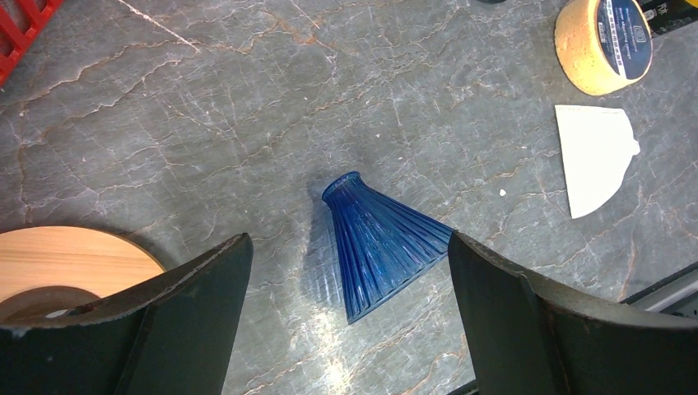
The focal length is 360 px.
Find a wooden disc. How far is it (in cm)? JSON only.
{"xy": [66, 259], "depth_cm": 17.5}
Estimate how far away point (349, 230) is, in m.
0.224
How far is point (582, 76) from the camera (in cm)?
36.9
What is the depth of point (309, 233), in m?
0.253
